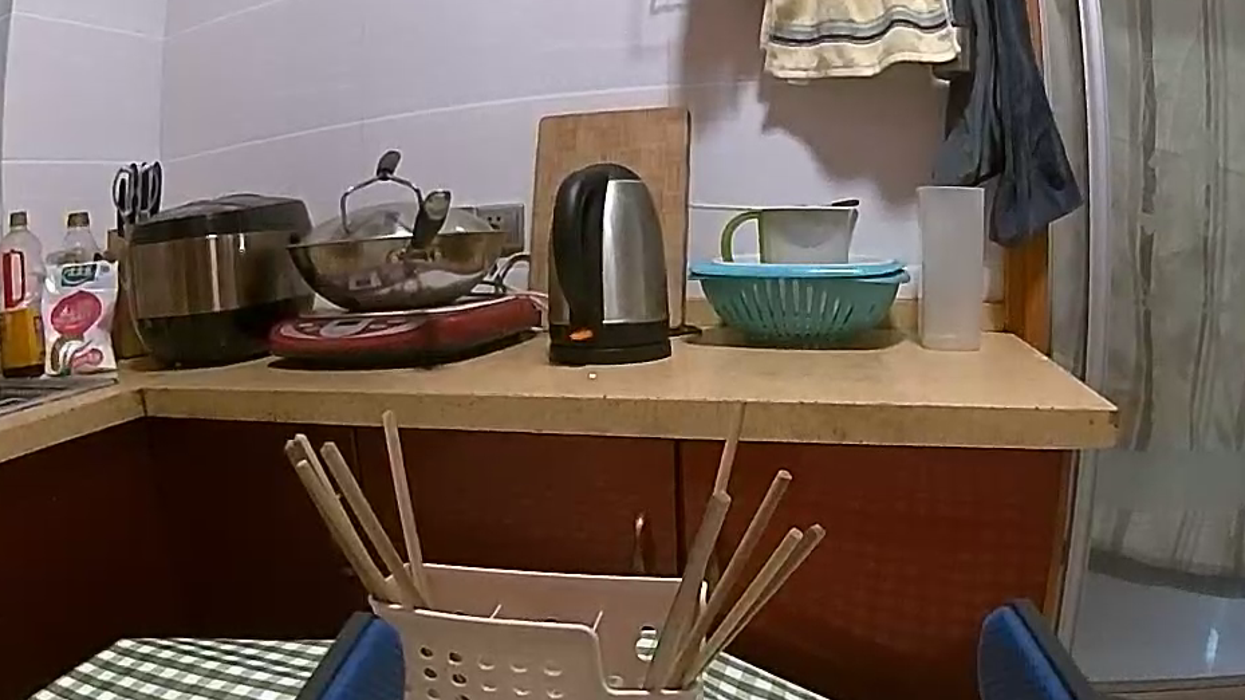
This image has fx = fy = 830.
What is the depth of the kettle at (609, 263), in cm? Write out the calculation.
Real span ≈ 13.6 cm
Opposite edges: (550, 266), (665, 261)
Apparent span = √((665 - 550)² + (266 - 261)²) = 115 px
Depth = focal length × real span / apparent span = 830 × 13.6 / 115 = 98.2 cm
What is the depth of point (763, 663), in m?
0.804
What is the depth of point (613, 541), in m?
0.809
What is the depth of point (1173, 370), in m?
1.410
